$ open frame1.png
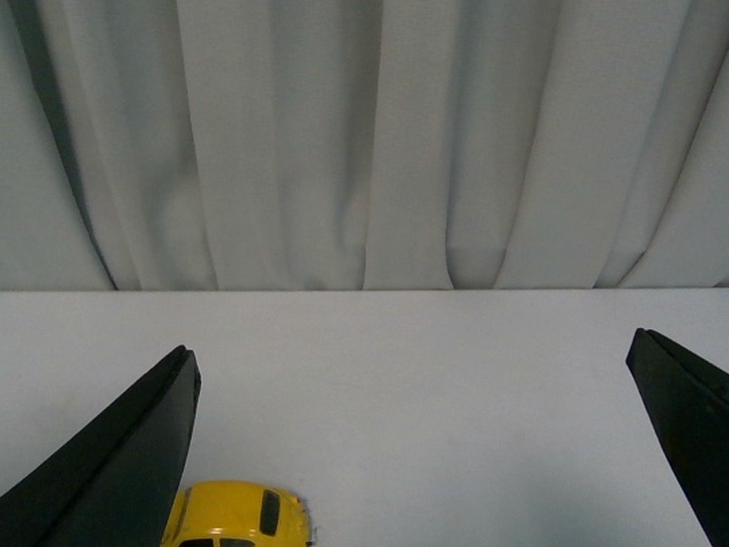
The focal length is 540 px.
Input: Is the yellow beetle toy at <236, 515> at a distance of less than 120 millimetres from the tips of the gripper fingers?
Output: No.
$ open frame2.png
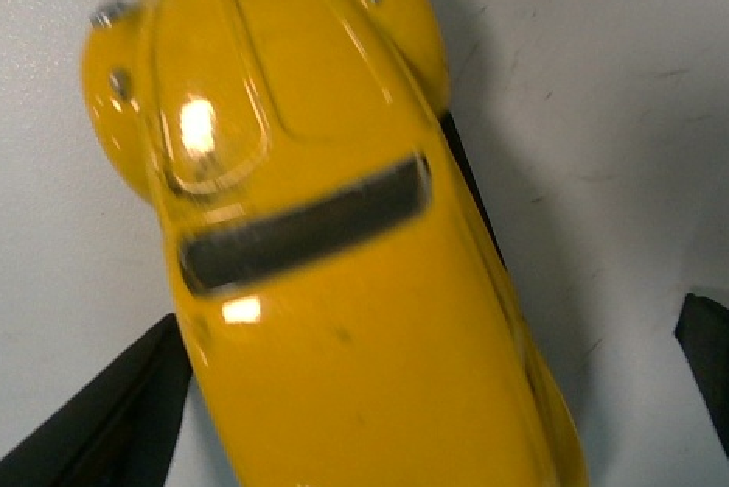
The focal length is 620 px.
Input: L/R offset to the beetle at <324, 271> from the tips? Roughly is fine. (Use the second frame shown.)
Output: Left by 12 millimetres.
